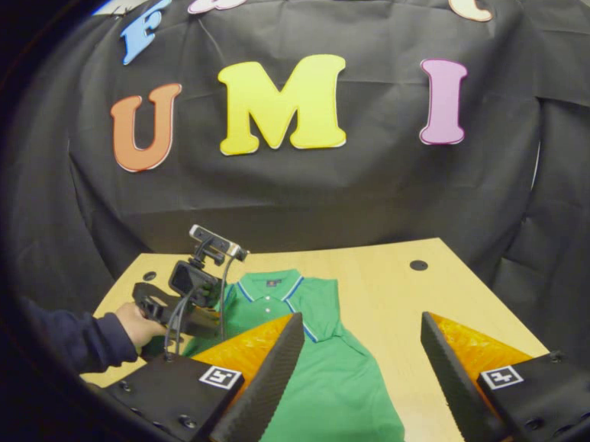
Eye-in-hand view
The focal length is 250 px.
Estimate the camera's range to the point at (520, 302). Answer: Approx. 63.3 centimetres
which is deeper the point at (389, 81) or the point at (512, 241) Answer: The point at (512, 241)
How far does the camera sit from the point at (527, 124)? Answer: Approx. 48.0 centimetres
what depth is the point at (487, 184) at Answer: Approx. 61.8 centimetres
